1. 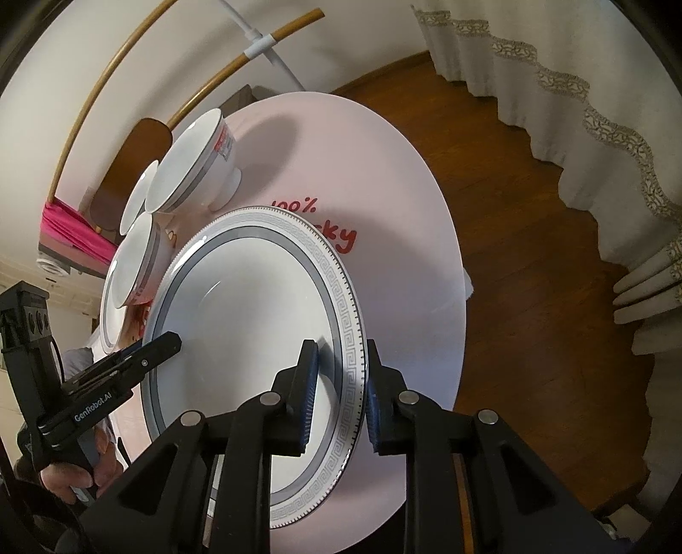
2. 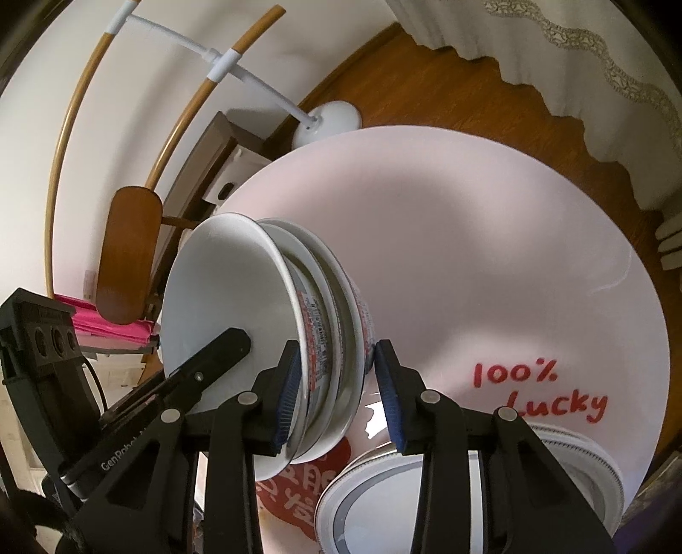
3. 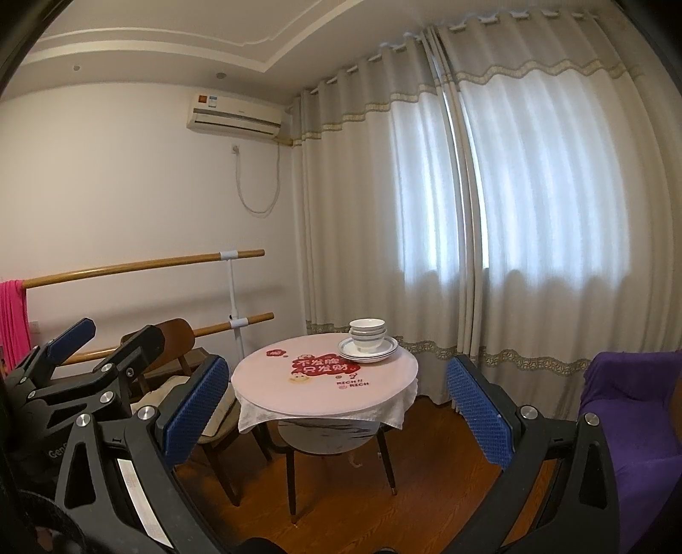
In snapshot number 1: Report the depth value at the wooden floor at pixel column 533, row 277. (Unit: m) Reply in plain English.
The wooden floor at pixel column 533, row 277 is at a depth of 0.612 m.
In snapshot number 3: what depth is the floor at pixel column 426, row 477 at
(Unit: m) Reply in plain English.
The camera depth at the floor at pixel column 426, row 477 is 0.924 m.
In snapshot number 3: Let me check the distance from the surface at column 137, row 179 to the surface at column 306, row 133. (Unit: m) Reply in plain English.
The surface at column 306, row 133 lies at a distance from the surface at column 137, row 179 of about 1.546 m.
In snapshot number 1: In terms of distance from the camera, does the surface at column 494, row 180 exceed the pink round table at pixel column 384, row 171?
yep
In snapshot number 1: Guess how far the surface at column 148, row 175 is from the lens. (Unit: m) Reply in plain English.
From where the picture was taken, the surface at column 148, row 175 is about 0.274 m away.
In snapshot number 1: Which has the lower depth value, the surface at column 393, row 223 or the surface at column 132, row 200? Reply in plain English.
Of the surface at column 393, row 223 and the surface at column 132, row 200, the camera is closer to the surface at column 393, row 223.
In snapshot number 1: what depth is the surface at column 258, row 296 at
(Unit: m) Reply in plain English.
The surface at column 258, row 296 sits 0.153 m from the camera.
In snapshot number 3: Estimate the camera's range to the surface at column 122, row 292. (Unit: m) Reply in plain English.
The estimated depth of the surface at column 122, row 292 from the camera is 1.366 m.
